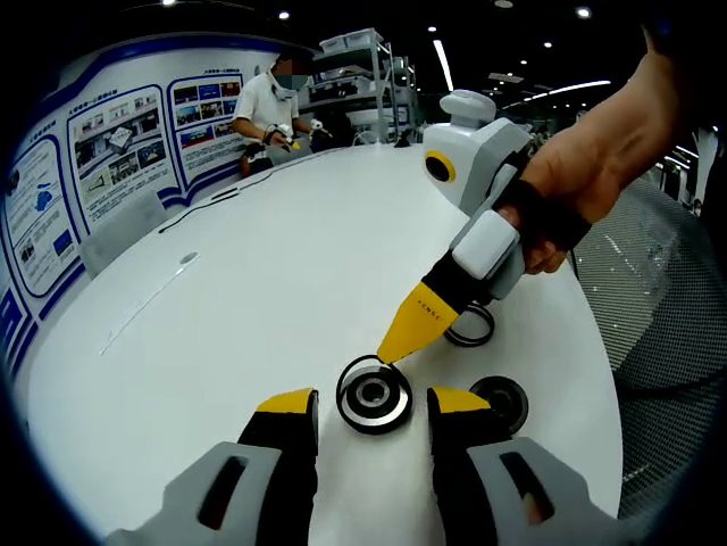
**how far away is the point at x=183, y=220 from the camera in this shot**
62.8 cm

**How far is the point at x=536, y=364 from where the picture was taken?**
14.3 cm

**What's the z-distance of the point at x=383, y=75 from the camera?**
210.2 cm

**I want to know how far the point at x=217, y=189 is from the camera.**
195.2 cm

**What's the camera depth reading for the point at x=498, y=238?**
10.1 cm

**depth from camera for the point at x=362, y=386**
13.2 cm

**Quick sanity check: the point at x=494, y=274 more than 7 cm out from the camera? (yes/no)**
Yes

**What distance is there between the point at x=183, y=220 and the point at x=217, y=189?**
174.1 cm

